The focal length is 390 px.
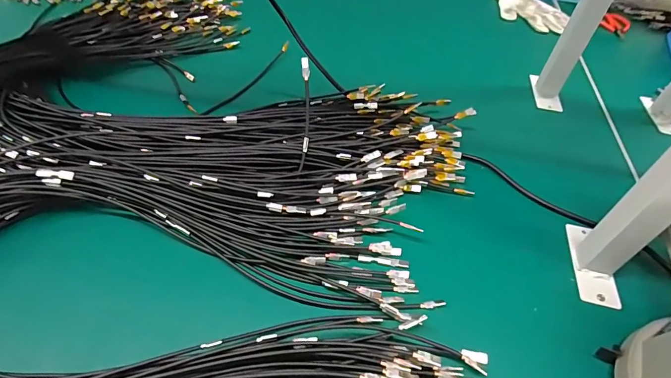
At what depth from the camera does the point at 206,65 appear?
66.2 centimetres

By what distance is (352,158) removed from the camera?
47.5 cm

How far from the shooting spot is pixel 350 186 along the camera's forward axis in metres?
0.452

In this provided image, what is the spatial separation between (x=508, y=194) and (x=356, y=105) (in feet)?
0.758

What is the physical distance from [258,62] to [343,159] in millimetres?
319

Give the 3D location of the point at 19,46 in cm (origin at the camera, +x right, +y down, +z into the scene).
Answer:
(-44.0, -19.7, 54.2)

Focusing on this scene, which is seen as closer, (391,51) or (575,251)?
(575,251)

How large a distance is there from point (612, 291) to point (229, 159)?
44.1 centimetres

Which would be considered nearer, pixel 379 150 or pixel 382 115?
pixel 379 150

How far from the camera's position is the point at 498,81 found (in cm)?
68.5

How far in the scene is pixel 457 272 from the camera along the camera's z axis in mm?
404

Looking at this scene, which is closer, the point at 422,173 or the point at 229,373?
the point at 229,373

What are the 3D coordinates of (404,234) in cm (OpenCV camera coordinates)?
(7.6, 5.0, 42.9)

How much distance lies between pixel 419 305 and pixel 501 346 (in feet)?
0.255

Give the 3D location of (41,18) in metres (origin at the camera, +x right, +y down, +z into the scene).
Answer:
(-0.571, -0.331, 0.757)

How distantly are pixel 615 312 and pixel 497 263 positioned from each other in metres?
0.115

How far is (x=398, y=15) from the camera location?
2.764ft

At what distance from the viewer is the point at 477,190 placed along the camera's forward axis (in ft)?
1.586

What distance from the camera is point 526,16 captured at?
2.757 ft

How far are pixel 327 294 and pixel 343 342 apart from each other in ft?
0.178

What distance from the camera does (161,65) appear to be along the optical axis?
643 millimetres

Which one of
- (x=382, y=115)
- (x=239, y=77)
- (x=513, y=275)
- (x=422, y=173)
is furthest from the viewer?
(x=239, y=77)

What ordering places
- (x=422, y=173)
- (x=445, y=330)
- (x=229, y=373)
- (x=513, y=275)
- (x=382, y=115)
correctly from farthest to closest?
(x=382, y=115), (x=422, y=173), (x=513, y=275), (x=445, y=330), (x=229, y=373)
